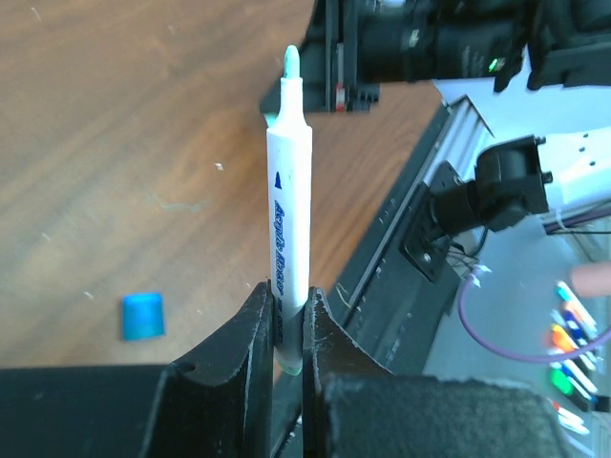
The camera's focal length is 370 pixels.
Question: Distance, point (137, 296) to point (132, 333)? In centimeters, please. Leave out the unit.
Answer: 2.5

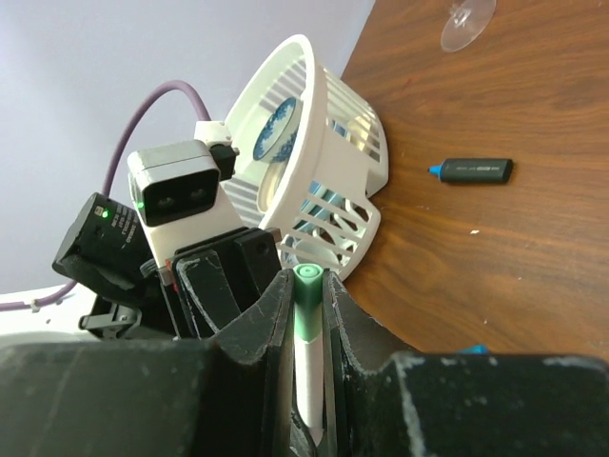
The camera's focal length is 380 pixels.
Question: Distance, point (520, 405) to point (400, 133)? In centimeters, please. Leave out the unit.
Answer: 52.1

